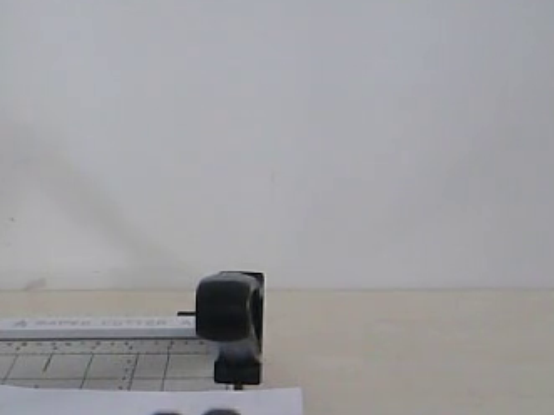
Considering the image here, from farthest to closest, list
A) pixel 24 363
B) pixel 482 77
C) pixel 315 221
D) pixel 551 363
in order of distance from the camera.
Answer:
pixel 315 221 → pixel 482 77 → pixel 551 363 → pixel 24 363

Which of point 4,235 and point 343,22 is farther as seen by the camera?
point 4,235

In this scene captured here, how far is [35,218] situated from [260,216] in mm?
189

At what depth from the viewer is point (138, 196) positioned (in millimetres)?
672

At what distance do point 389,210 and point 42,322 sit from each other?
0.288 m

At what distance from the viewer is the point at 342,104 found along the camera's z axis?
2.107ft

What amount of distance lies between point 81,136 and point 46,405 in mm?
257

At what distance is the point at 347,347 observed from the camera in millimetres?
607

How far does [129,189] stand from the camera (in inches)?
26.37

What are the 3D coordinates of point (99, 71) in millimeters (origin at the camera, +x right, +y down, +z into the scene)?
(-137, -106, 634)

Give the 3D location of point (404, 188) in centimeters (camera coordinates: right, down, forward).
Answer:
(10.0, -1.5, 66.6)

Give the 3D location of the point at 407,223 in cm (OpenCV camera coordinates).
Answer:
(10.4, 1.3, 67.8)

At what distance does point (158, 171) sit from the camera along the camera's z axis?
2.177 ft

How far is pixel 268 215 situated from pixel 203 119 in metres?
0.095

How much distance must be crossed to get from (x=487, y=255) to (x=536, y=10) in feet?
0.627

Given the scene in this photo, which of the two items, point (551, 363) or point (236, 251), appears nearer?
point (551, 363)

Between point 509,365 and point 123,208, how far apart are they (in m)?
0.320

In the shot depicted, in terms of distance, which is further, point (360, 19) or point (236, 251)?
point (236, 251)

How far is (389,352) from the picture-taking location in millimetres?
599

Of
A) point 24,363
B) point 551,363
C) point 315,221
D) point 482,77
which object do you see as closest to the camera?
point 24,363

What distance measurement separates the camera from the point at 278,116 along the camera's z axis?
0.646 meters

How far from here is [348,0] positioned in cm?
61.4

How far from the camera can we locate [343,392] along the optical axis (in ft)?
1.803
